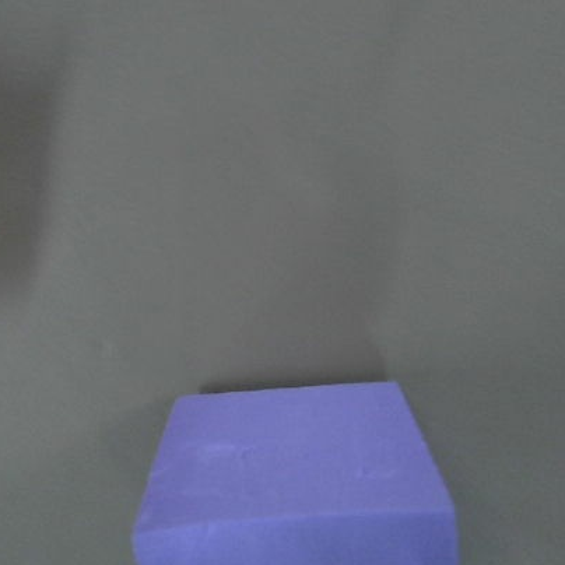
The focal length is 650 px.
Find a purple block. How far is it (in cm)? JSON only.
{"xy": [288, 488], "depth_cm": 12.4}
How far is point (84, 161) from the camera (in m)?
0.176
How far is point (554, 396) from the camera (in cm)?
18.6
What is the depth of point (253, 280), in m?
0.181
